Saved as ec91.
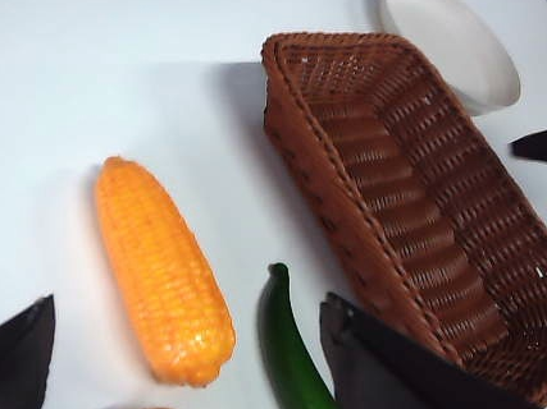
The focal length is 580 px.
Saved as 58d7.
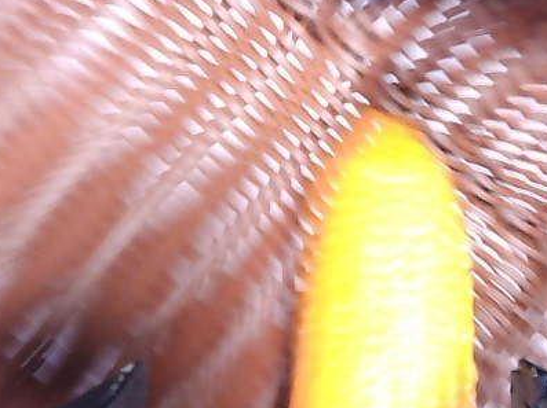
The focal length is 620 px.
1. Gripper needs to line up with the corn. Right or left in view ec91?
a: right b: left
b: left
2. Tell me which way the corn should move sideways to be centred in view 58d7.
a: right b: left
b: left
